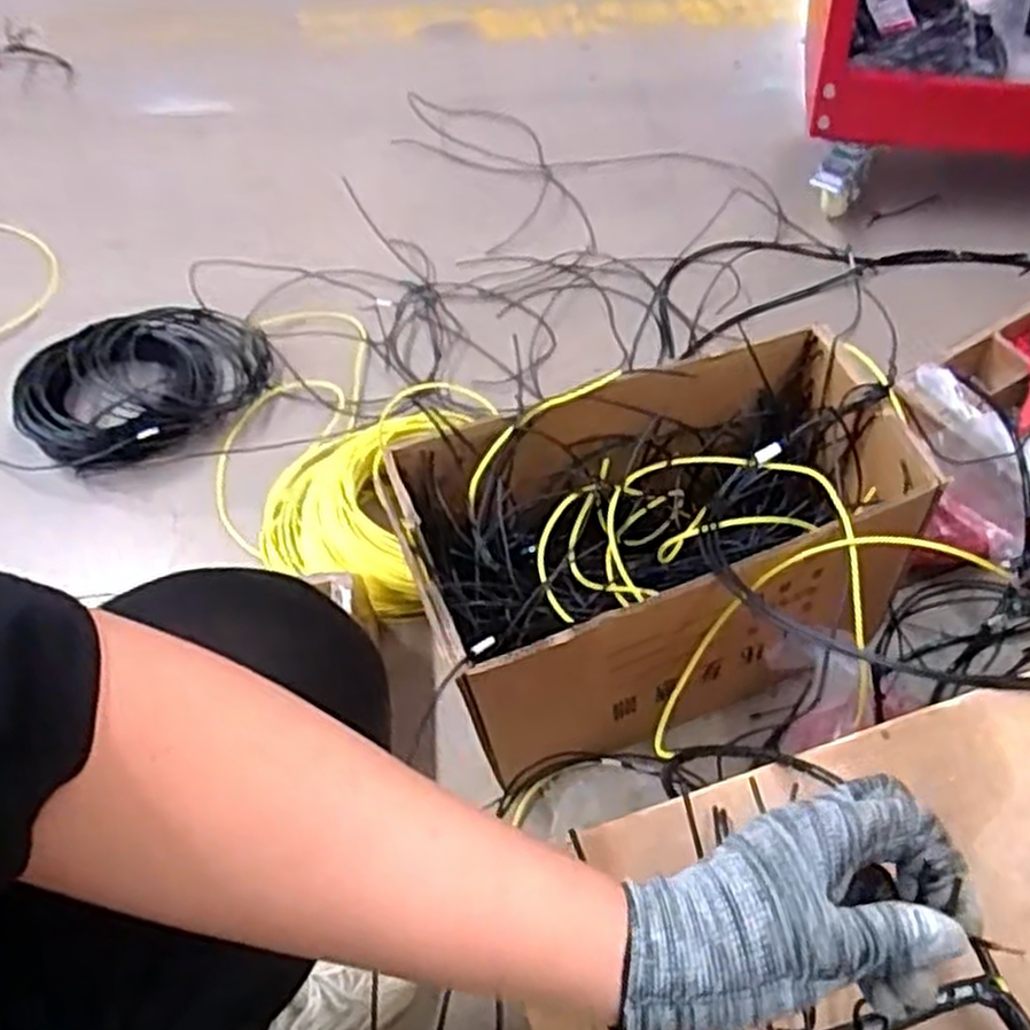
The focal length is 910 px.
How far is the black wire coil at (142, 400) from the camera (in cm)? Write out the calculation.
Edge pixels: (19, 433), (262, 333)
Real size ≈ 29.9 cm
Size in pixels = √((262 − 19)² + (433 − 333)²) = 263 px
Distance = focal length × real size ÷ size in pixels = 910 × 29.9 ÷ 263 = 103.5 cm
